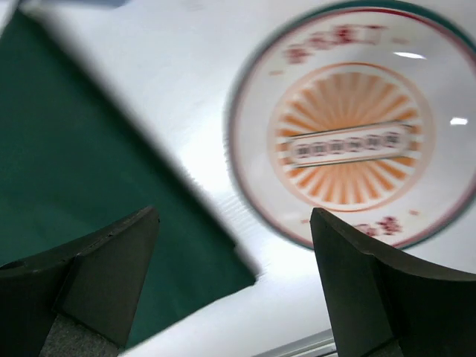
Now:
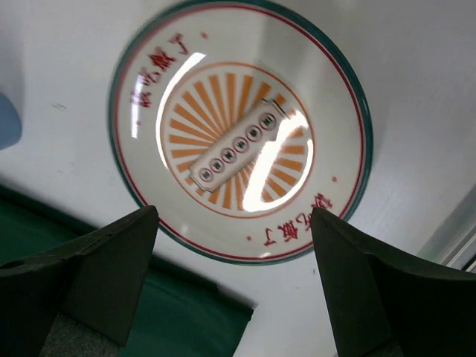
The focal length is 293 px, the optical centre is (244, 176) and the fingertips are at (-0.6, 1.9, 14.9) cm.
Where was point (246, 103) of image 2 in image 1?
[385, 115]
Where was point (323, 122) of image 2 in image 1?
[438, 166]
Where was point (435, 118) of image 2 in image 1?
out of view
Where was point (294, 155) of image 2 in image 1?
[392, 177]
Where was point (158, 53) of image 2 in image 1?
[345, 29]
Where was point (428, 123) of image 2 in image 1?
out of view
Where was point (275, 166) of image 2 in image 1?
[370, 177]
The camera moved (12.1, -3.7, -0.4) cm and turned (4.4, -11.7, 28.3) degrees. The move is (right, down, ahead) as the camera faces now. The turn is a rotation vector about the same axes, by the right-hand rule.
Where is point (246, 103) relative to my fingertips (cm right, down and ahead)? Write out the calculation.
Match in image 1: (385, 115)
Lens distortion: small
Corrected for the turn = (385, 115) rotated by (-4.4, 11.7, -28.3) degrees = (413, 52)
Parallax in x = 413 - 246 = 167 px
Pixels from centre = 413 - 244 = 169 px
Depth = (focal length * move right - pixels from centre * move ahead) / parallax = (293 * 12.1 - 169 * (-0.4)) / 167 = (3545.3 - (-67.6)) / 167 = 3612.9 / 167 = 21.6 cm
Right of the camera = (x - centre x) * depth / focal length = (246 - 244) * 21.6 / 293 = 0.1 cm
Down from the camera = (y - centre y) * depth / focal length = (103 - 176) * 21.6 / 293 = -5.4 cm
Offset = (right, down, depth) - fingertips = (0.1, -5.4, 21.6) - (-0.6, 1.9, 14.9) = (0.7, -7.3, 6.7) cm
Would closing now pinch that exact spot? no
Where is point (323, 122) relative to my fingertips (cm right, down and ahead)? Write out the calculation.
Match in image 1: (438, 166)
Lens distortion: small
Corrected for the turn = (438, 166) rotated by (-4.4, 11.7, -28.3) degrees = (504, 67)
Parallax in x = 504 - 323 = 181 px
Pixels from centre = 504 - 244 = 260 px
Depth = (focal length * move right - pixels from centre * move ahead) / parallax = (293 * 12.1 - 260 * (-0.4)) / 181 = (3545.3 - (-104)) / 181 = 3649.3 / 181 = 20.2 cm
Right of the camera = (x - centre x) * depth / focal length = (323 - 244) * 20.2 / 293 = 5.4 cm
Down from the camera = (y - centre y) * depth / focal length = (122 - 176) * 20.2 / 293 = -3.7 cm
Offset = (right, down, depth) - fingertips = (5.4, -3.7, 20.2) - (-0.6, 1.9, 14.9) = (6.0, -5.6, 5.3) cm
Would closing now pinch that exact spot? no
